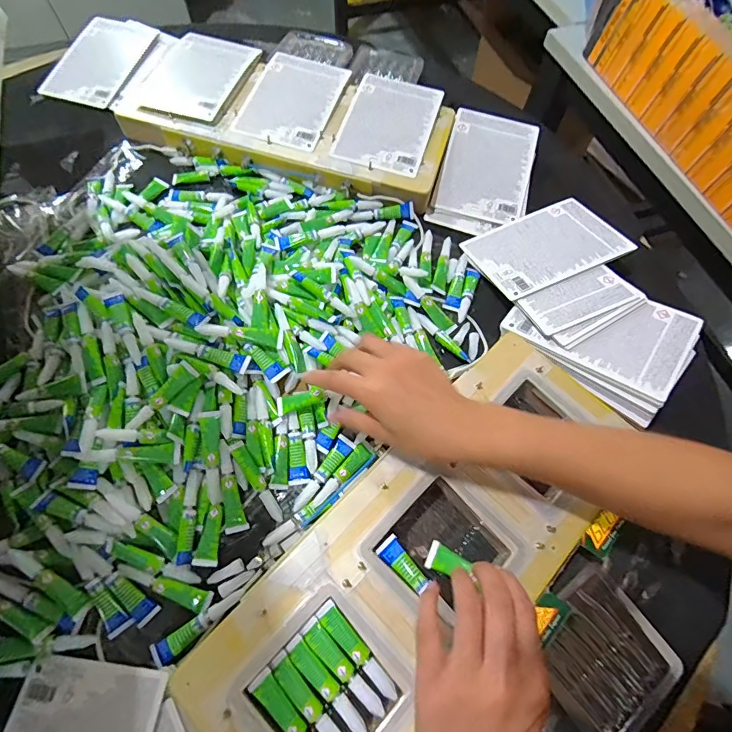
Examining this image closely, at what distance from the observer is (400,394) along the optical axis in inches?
12.96

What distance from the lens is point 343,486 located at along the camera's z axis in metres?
0.403

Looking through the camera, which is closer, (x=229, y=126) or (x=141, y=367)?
(x=141, y=367)

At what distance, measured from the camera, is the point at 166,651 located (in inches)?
13.50

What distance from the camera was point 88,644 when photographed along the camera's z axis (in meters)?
0.343

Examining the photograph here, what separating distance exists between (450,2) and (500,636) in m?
2.614

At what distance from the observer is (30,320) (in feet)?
1.513

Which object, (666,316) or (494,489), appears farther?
(666,316)

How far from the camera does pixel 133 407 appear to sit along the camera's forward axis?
15.59 inches

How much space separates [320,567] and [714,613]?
350mm

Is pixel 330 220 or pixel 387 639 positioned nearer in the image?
pixel 387 639

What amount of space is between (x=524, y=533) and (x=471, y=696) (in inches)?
6.24

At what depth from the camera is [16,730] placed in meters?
0.320

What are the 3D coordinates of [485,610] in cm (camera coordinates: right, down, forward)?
(7.2, 14.7, 25.6)

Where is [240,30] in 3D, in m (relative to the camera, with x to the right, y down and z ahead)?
(-0.208, -0.558, 0.708)

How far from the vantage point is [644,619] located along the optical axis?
36.5 centimetres

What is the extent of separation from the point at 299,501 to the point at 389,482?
0.088 meters

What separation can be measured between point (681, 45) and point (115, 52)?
796mm

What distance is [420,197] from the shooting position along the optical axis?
0.532 meters

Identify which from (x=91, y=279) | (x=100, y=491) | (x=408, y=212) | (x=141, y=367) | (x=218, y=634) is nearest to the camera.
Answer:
(x=218, y=634)

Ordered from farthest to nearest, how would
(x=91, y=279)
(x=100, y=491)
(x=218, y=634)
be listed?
1. (x=91, y=279)
2. (x=100, y=491)
3. (x=218, y=634)

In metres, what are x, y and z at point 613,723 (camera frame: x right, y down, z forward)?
(0.196, 0.283, 0.338)

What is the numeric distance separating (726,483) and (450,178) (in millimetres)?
450
